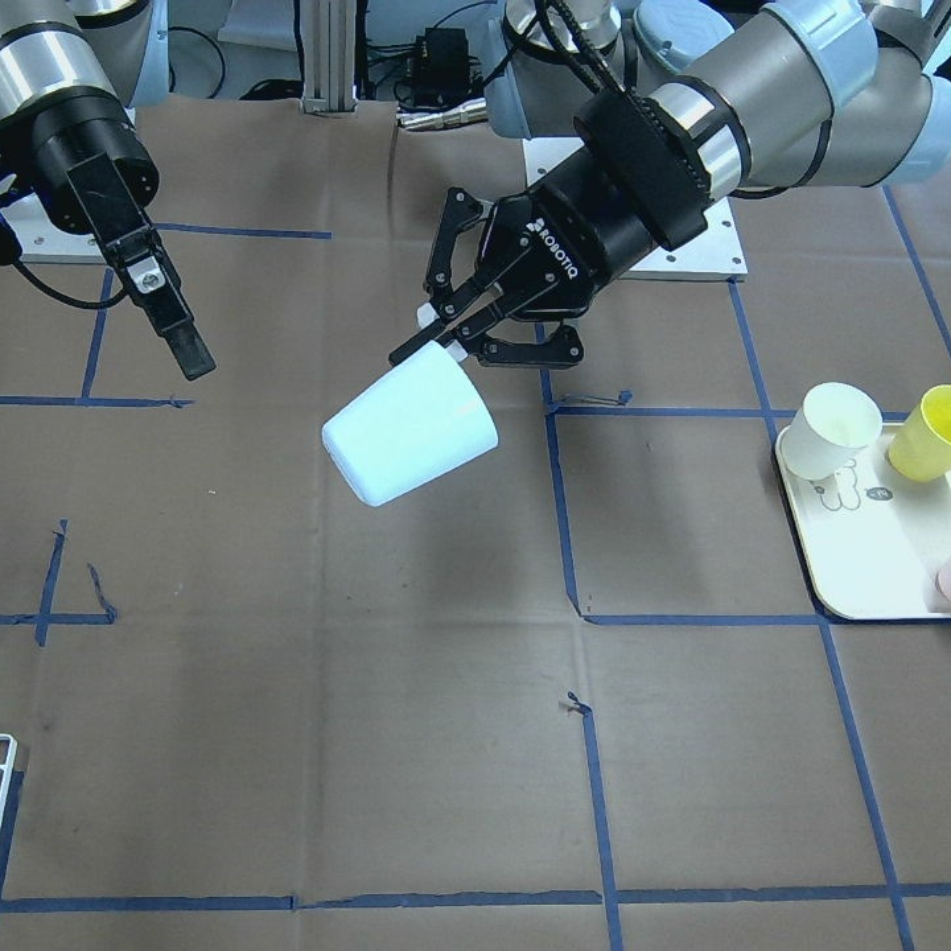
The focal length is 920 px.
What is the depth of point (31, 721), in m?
0.796
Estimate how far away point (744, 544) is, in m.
0.912
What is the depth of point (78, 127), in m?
0.559
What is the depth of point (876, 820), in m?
0.786
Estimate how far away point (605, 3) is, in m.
0.876
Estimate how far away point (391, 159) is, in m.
1.144
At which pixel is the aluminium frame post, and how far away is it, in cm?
(329, 28), 109.2 cm
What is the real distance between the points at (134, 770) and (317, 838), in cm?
16.5
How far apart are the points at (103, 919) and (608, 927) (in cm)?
39.9
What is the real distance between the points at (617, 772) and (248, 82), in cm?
195.7
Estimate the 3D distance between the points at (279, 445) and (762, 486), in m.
0.499
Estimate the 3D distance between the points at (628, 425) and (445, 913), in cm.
51.6
